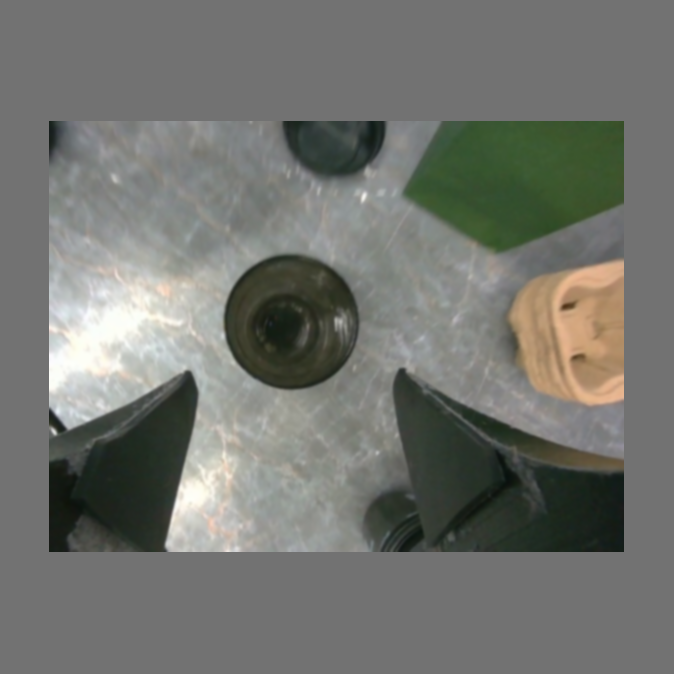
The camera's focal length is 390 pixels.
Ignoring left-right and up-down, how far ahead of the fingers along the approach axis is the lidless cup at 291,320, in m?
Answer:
Roughly 0.147 m
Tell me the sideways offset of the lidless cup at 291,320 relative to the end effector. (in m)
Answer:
Left by 0.005 m
